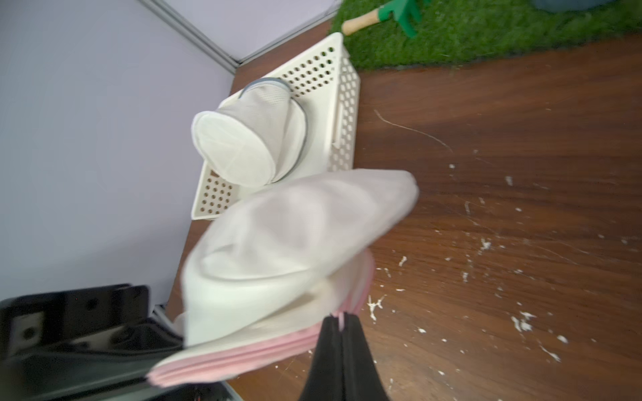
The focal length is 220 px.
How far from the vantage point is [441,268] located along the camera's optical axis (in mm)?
252

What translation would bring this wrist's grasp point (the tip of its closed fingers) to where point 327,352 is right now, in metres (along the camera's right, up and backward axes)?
(-0.002, 0.006, 0.024)

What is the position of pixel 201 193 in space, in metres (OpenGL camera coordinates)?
(-0.272, 0.016, -0.468)

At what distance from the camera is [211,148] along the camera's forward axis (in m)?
0.42

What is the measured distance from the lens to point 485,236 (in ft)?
0.78

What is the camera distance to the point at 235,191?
524 millimetres

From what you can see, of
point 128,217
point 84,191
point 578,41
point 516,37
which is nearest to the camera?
point 578,41

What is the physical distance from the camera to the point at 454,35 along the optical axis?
0.983 feet

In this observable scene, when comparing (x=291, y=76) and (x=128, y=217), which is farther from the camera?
(x=128, y=217)

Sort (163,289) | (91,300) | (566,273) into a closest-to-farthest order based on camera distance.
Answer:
1. (91,300)
2. (566,273)
3. (163,289)

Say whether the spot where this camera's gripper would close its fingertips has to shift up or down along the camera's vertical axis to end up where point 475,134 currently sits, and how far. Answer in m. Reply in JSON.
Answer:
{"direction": "up", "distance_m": 0.126}

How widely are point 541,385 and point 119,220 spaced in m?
0.82

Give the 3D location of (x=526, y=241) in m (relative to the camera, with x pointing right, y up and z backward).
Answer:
(0.188, -0.035, -0.217)

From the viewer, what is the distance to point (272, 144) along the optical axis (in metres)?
0.40

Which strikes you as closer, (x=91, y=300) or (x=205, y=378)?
(x=205, y=378)

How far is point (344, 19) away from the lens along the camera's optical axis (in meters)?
0.45

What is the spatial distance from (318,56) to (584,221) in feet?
1.24

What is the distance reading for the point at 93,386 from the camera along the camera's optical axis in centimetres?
11.6

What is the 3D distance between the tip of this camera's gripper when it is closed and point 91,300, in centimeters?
18.0

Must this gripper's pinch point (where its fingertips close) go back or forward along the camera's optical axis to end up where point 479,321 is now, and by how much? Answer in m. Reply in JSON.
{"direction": "forward", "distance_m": 0.126}

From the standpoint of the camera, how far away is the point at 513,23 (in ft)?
0.86

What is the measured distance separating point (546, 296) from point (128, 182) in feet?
2.70

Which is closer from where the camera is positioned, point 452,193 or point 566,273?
point 566,273

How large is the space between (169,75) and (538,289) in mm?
883

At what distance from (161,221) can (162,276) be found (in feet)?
0.50

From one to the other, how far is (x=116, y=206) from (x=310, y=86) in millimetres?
567

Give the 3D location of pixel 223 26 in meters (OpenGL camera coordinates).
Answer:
(-0.298, 0.449, -0.612)
